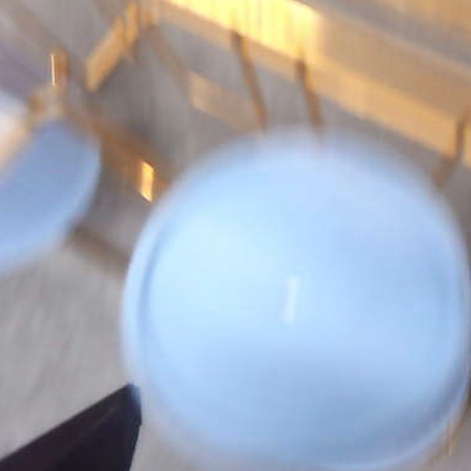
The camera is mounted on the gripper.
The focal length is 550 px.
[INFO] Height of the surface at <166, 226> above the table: 130 millimetres
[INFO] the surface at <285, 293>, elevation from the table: 132 millimetres
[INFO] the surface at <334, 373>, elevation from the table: 131 millimetres
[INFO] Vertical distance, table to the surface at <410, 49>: 0 millimetres
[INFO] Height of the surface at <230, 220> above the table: 131 millimetres
